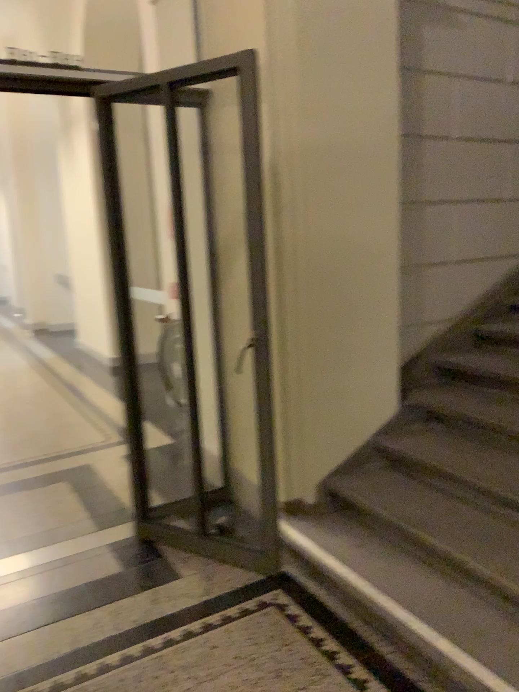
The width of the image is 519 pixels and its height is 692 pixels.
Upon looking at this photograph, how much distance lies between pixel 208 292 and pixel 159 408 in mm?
1708

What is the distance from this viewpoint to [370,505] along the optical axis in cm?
252

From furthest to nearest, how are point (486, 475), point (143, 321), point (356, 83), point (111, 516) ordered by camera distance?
point (143, 321) → point (111, 516) → point (356, 83) → point (486, 475)

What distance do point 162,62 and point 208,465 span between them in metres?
2.48

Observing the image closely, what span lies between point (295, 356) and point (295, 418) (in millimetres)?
294

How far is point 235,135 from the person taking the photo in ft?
8.93

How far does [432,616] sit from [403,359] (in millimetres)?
1617

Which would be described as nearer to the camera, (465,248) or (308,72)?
(308,72)

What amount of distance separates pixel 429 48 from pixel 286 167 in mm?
1346

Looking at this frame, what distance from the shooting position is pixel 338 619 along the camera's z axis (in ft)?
7.28

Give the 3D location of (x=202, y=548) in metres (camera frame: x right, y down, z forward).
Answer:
(-0.27, 0.96, 2.70)

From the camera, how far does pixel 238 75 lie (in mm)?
2252

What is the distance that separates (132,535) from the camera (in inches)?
114

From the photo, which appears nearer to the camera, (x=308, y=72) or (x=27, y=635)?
(x=27, y=635)

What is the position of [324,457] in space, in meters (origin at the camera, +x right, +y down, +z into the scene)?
(0.31, 0.54, 2.79)

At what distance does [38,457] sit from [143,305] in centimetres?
149

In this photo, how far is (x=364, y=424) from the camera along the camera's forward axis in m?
2.89

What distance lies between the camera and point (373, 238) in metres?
2.73

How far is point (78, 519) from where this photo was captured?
10.2ft

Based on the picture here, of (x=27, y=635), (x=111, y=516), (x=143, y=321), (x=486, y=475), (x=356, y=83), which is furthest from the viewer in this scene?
(x=143, y=321)

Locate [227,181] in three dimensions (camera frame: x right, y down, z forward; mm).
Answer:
(-161, -784, 2789)

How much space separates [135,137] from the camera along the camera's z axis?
4703mm

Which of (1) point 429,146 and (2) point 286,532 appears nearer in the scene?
(2) point 286,532
